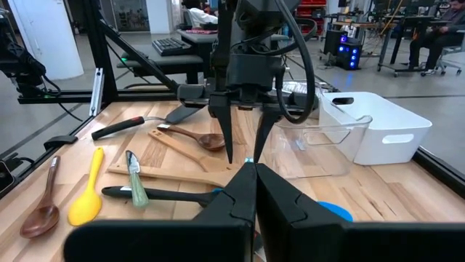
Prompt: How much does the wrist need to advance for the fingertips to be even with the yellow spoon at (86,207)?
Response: About 0.188 m along the axis.

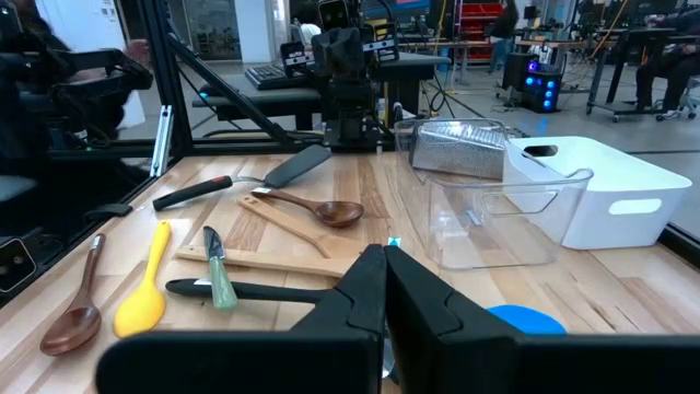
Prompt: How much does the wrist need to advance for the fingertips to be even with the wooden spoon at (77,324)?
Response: About 0.158 m along the axis.

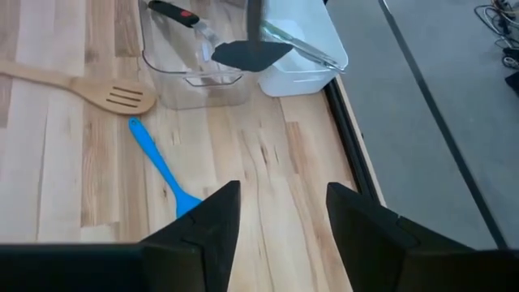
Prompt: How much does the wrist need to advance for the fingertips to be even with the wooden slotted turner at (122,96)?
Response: About 0.303 m along the axis.

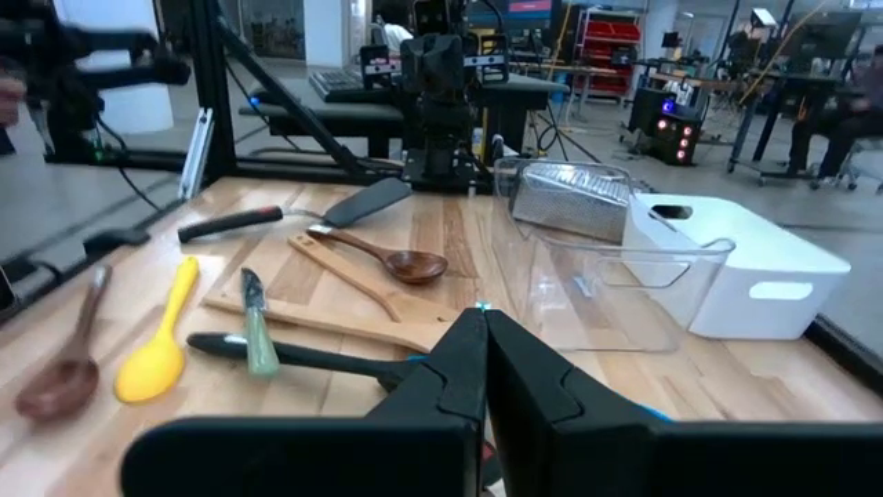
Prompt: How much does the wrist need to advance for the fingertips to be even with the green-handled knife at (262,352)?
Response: About 0.172 m along the axis.

